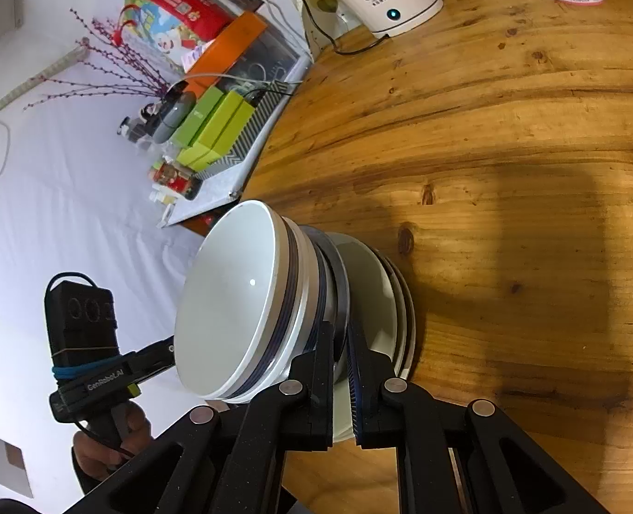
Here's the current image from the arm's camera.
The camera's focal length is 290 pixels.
> How far does the spot at (x=157, y=218) sit from the spot at (x=243, y=227)?
Options: 42.8in | 20.8in
42.8in
> Tell me the distance between the camera and the spot at (x=167, y=53).
Options: 45.8in | 21.7in
21.7in
> Distance of the spot at (x=539, y=115) from the lens?
Options: 5.6in | 8.8in | 13.9in | 3.5in
5.6in
> Estimate depth: the spot at (x=157, y=218).
Options: 69.3in | 14.6in | 24.6in | 41.3in
41.3in
> Find the distance between the spot at (x=411, y=141) and the camera.
Options: 4.7in | 8.9in | 17.1in
8.9in
> What depth would a depth sensor at the camera report for the spot at (x=292, y=35)?
Options: 16.1in | 24.1in
24.1in
> How far does the spot at (x=243, y=227) lie from the point of view of this shot?
Options: 3.7in | 6.5in | 11.6in
6.5in
> Give the depth of the spot at (x=359, y=138) relative to the camera.
Options: 11.3in | 23.6in
11.3in
